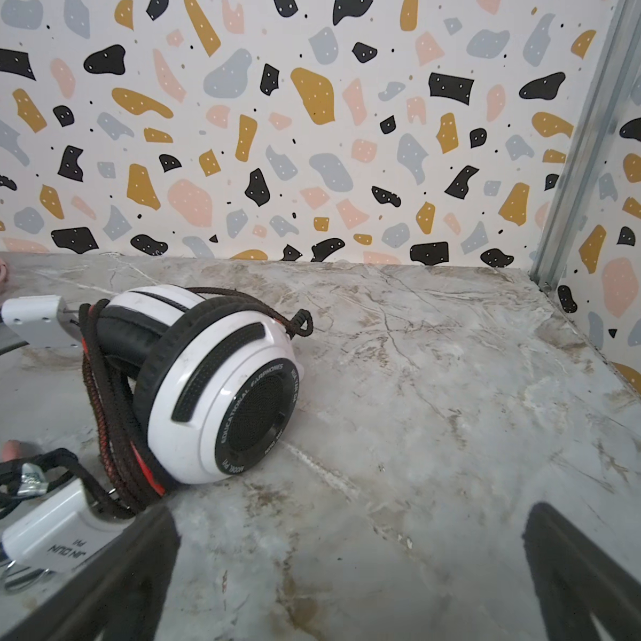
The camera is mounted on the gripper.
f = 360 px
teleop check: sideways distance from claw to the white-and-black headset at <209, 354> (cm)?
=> 7.0 to the left
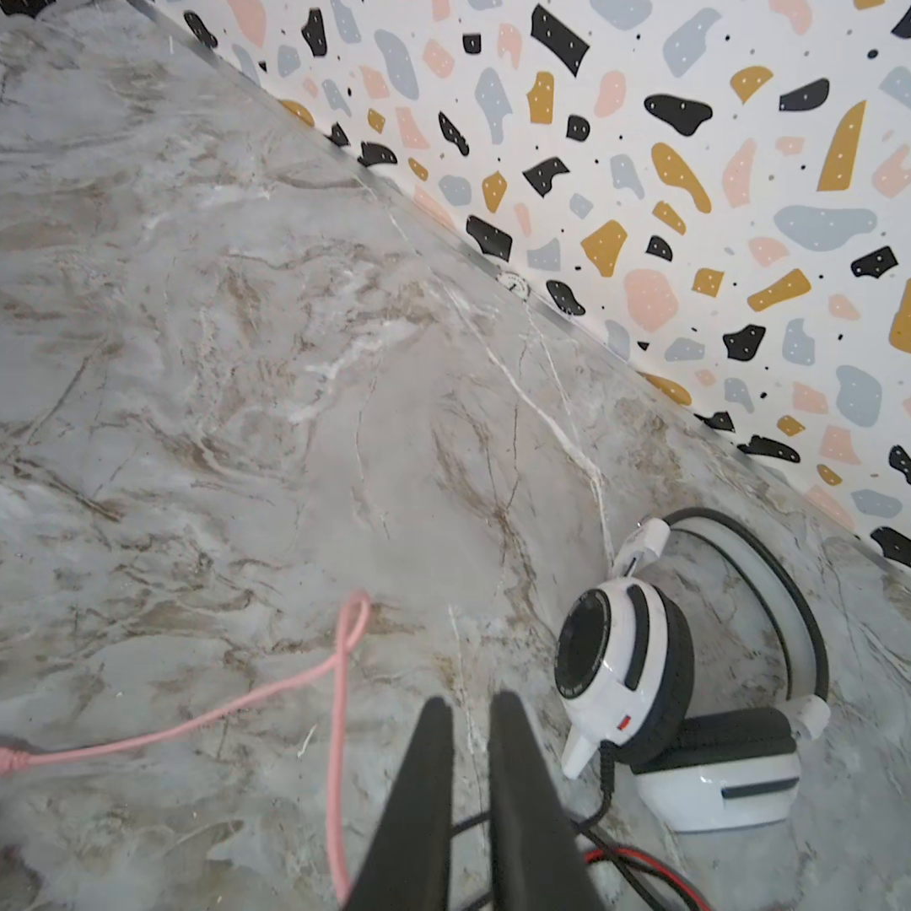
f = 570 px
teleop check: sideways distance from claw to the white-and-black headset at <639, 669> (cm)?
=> 9.9 to the right
